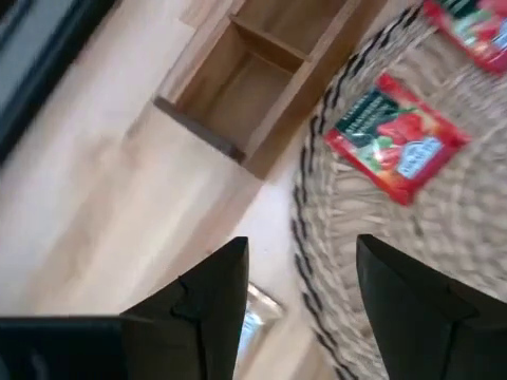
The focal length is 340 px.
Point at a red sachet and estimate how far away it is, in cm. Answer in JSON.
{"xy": [392, 135], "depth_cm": 23.6}
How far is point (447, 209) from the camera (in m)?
0.227
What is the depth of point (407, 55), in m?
0.244
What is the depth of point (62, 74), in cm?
31.7
